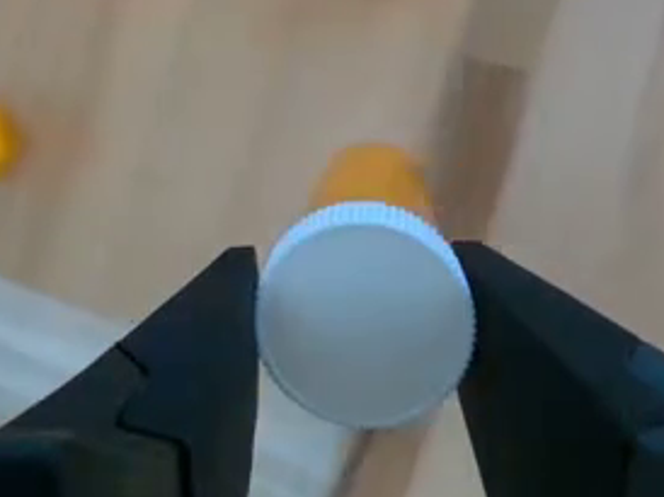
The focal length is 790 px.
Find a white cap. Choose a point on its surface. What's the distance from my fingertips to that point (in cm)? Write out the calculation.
Where the fingertips would meet: pixel (350, 283), depth: about 11.0 cm
White cap: pixel (362, 321), depth: about 9.0 cm
Ahead = object depth - fingertip depth = 9.0 - 11.0 = -2.0 cm
Right of the fingertips: about 0.0 cm
Down from the fingertips: about 0.1 cm
Straight-line distance = sqrt(ahead^2 + right^2 + down^2) = sqrt((-2.0)^2 + 0.0^2 + 0.1^2) = 2.0 cm
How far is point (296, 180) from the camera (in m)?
0.211
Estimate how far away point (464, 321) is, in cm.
8.9
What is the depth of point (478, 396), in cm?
9.1
